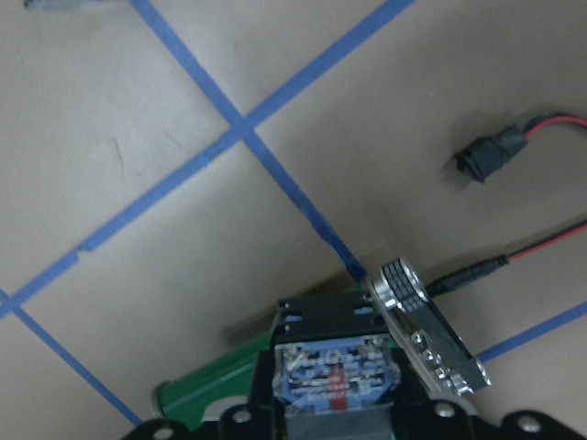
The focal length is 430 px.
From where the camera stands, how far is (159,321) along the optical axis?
1.073ft

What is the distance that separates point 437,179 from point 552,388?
0.627 feet

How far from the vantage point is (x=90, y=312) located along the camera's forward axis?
1.082 ft

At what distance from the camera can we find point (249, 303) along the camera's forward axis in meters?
0.314

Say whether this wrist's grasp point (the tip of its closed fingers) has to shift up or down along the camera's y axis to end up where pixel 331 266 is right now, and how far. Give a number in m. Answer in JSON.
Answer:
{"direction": "up", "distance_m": 0.026}

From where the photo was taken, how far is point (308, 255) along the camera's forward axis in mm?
295

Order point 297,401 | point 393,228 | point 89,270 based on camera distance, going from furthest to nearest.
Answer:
point 89,270 > point 393,228 > point 297,401

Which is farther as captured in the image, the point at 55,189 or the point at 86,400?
the point at 86,400

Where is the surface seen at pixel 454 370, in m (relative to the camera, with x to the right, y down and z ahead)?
(0.097, 0.092, 0.261)

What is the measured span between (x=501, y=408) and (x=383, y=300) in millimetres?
184

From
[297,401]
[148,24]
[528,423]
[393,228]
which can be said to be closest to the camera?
[528,423]

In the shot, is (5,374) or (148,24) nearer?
(148,24)

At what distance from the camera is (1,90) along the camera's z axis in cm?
27.1

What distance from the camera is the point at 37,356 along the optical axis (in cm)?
35.0

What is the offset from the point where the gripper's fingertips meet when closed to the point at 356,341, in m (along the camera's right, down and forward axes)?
(0.008, -0.018, -0.019)

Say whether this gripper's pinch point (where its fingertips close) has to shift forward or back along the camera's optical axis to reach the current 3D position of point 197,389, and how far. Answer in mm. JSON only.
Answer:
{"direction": "forward", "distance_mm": 96}

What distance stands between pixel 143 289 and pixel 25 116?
0.141 m

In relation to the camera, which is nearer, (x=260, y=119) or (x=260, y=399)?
(x=260, y=399)

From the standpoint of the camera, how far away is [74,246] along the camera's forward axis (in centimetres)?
30.9

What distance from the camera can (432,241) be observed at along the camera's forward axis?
28.4 cm

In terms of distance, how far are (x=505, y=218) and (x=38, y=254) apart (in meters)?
0.330

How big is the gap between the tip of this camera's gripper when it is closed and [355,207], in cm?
14.0

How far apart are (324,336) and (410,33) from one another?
18.3cm

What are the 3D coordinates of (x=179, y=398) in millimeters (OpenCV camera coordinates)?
(-71, 108, 261)

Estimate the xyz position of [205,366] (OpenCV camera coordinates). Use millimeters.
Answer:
(-56, 90, 264)

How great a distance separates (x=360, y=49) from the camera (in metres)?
0.245

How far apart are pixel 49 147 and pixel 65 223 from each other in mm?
55
